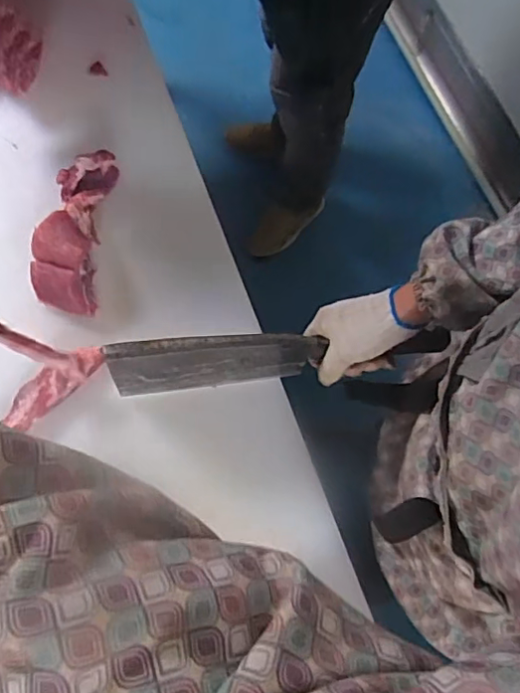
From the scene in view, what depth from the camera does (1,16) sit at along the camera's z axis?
0.666 metres

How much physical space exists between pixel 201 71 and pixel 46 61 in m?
1.117

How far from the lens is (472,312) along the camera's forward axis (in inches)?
22.58

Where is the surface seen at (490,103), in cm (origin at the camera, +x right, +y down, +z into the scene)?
(66.9, -70.4, 168.2)

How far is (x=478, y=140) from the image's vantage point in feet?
5.561

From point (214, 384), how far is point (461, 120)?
1373 mm

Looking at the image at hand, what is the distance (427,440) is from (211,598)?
374 millimetres

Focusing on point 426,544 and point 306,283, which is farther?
point 306,283

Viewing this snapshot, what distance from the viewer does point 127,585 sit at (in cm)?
25.2

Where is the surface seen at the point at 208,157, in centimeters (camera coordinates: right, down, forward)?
(-14.5, -52.7, 161.1)

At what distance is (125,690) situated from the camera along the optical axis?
0.236 m

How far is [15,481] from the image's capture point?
0.271 meters

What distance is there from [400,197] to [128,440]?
1213mm

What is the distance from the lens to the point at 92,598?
243mm

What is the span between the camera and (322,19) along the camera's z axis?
3.124ft

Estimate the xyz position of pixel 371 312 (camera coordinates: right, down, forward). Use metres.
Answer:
(0.118, -0.036, 0.612)

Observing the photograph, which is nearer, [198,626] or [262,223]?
[198,626]

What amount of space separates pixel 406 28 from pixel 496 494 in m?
1.672

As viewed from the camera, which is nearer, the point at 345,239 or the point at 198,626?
the point at 198,626

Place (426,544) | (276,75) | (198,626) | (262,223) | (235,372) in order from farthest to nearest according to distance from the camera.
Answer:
(262,223) > (276,75) > (235,372) > (426,544) > (198,626)

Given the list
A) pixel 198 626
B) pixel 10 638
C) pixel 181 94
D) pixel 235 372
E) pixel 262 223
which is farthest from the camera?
pixel 181 94

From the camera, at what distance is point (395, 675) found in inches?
10.38

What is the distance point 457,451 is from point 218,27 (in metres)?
1.697
